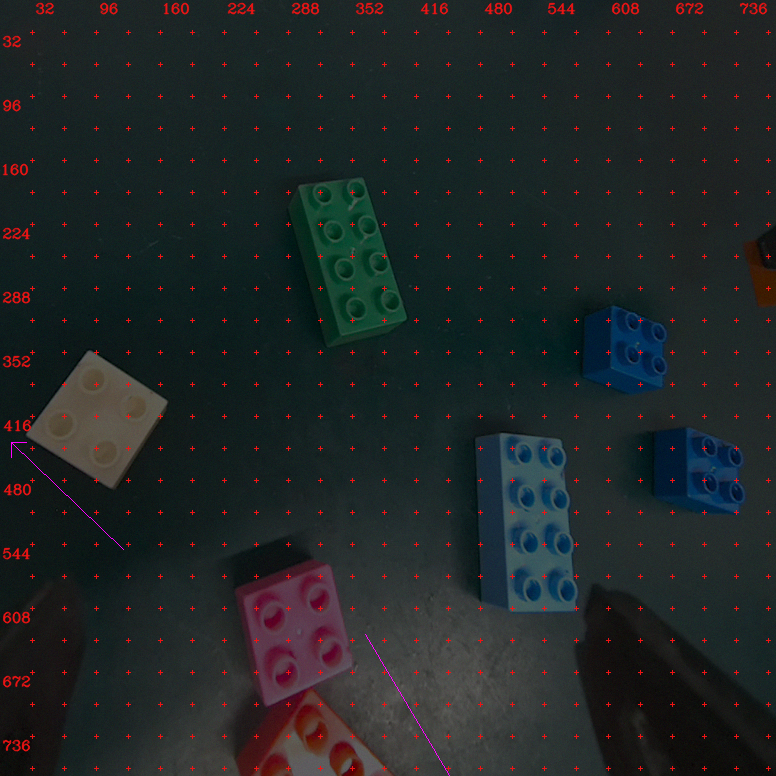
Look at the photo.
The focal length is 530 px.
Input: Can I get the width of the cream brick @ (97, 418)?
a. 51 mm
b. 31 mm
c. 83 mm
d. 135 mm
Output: b
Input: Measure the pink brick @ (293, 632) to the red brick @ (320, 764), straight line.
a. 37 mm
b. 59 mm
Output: a
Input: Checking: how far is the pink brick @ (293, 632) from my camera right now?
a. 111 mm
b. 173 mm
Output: b
